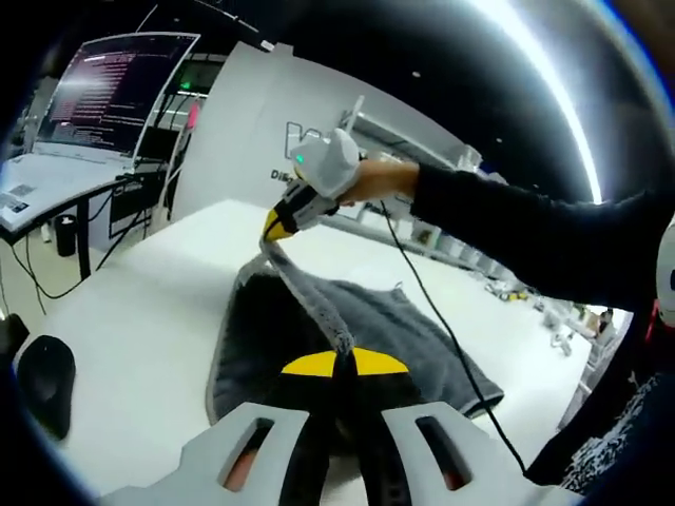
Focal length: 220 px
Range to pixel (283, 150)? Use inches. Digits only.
104.3
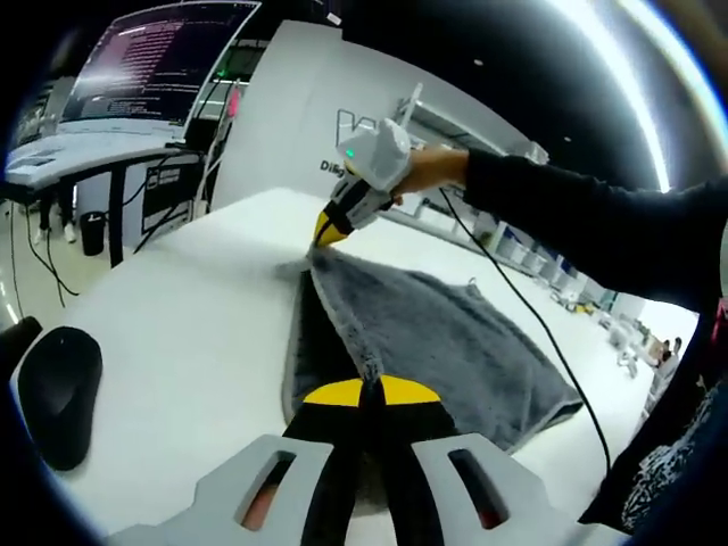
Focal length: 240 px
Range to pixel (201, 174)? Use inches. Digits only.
80.0
